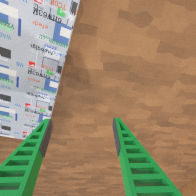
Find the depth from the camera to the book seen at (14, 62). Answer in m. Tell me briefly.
Maybe 0.141 m.
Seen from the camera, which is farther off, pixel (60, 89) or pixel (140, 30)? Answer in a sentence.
That would be pixel (60, 89).
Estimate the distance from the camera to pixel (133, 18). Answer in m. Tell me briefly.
Somewhere near 0.139 m.
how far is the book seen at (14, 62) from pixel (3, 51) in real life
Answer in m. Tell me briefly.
0.014 m
